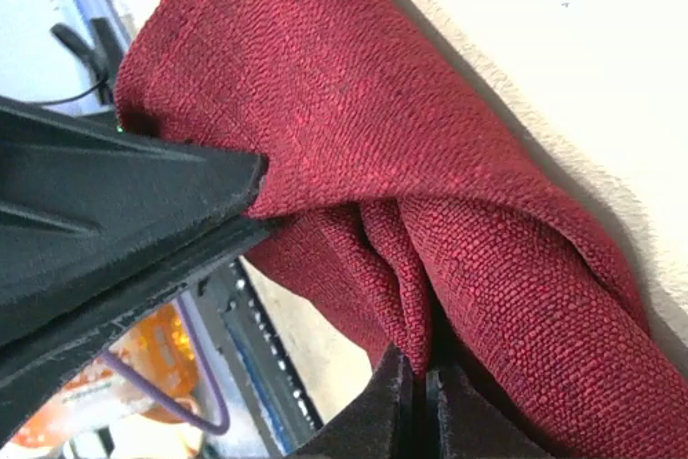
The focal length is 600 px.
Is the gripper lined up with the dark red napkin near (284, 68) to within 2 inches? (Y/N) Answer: N
